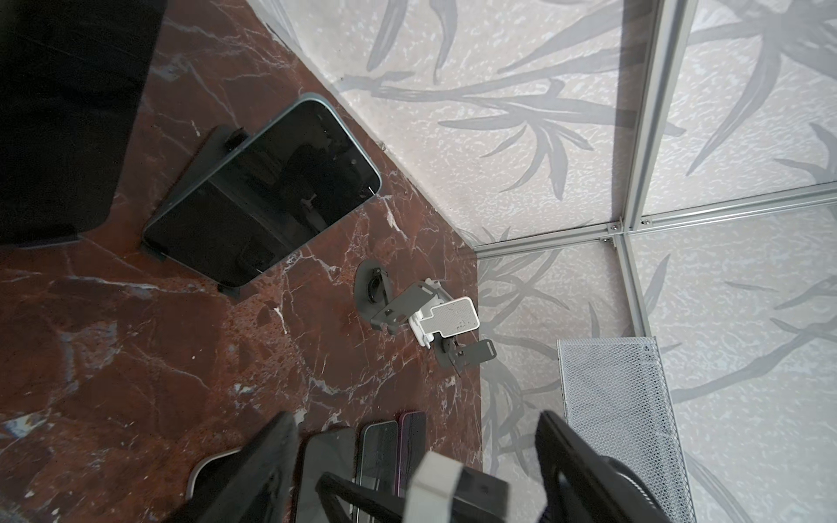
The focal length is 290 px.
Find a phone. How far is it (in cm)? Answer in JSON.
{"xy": [263, 190], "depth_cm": 18.2}
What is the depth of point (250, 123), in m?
0.284
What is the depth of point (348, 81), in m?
0.422
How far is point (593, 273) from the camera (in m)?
0.750
